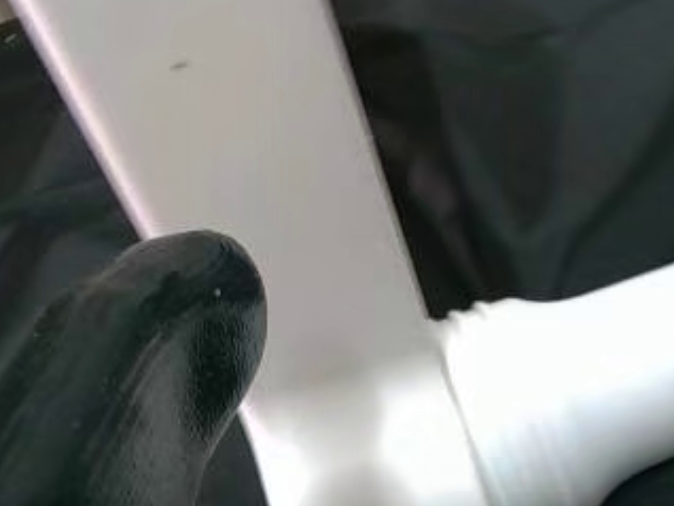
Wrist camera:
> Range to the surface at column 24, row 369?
Roughly 0.07 metres from the viewpoint.
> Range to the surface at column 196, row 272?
Roughly 0.09 metres from the viewpoint.
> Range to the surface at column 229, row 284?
Roughly 0.09 metres from the viewpoint.
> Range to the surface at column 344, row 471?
Roughly 0.18 metres from the viewpoint.
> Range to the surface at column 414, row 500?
Roughly 0.18 metres from the viewpoint.
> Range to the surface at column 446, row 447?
Roughly 0.18 metres from the viewpoint.
